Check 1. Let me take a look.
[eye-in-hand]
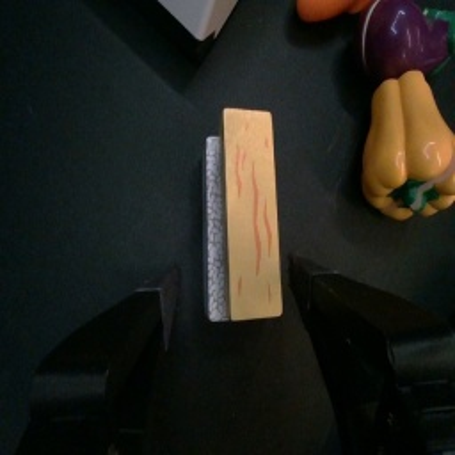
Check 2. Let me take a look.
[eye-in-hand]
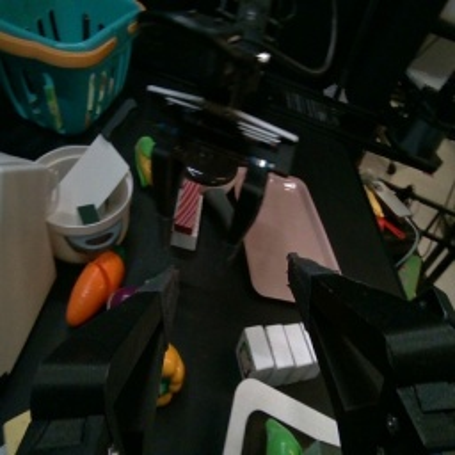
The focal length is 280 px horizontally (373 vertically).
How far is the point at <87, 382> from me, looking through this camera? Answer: About 7 centimetres.
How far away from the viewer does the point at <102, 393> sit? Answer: About 7 centimetres.
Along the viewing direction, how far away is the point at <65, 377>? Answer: About 7 centimetres.
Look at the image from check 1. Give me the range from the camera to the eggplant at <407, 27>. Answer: About 16 centimetres.
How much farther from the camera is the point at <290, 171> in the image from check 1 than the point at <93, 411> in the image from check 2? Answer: 11 centimetres.
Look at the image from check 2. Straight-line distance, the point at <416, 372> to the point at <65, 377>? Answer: About 9 centimetres.
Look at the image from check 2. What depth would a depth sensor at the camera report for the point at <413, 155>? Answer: About 79 centimetres.
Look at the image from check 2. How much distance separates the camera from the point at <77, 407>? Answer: About 7 centimetres.
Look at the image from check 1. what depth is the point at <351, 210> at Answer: About 18 centimetres.
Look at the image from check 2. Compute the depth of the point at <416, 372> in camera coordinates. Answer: About 7 centimetres.
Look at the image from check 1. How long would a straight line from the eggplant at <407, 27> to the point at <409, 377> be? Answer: About 15 centimetres.
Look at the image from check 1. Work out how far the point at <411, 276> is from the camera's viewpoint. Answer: About 18 centimetres.
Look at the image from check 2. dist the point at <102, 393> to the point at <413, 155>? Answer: About 93 centimetres.
